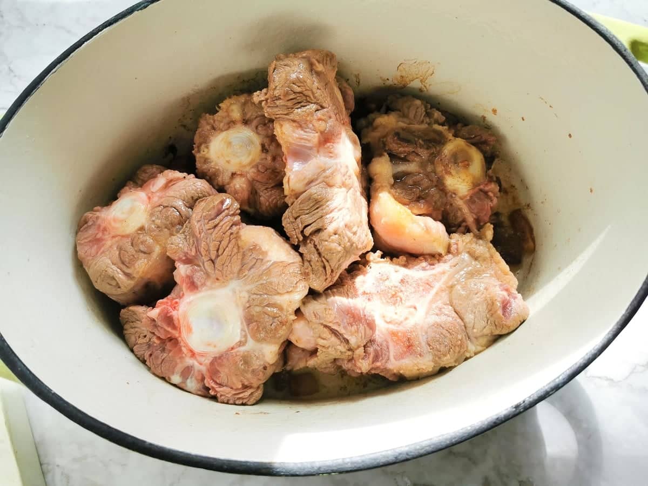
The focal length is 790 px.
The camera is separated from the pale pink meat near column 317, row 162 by 34.5 cm.
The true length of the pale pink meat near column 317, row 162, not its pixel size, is 10.0 cm.
